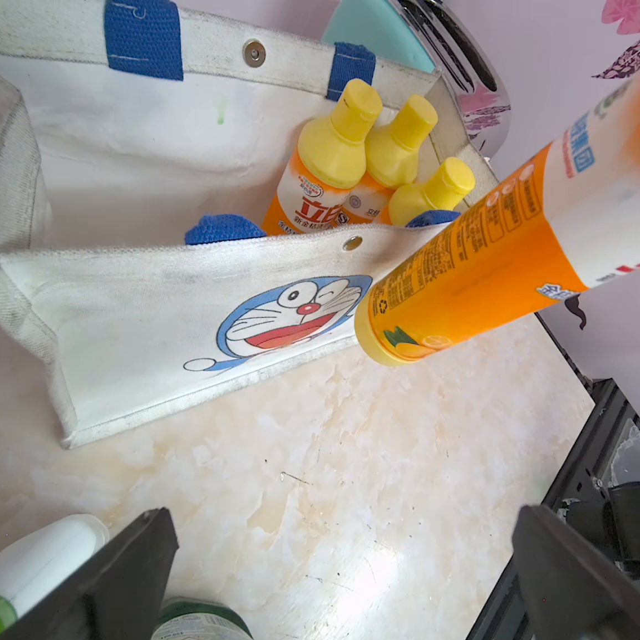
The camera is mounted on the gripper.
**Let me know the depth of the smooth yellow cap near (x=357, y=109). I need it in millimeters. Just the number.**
243

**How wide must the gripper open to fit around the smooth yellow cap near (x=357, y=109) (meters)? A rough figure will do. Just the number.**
0.03

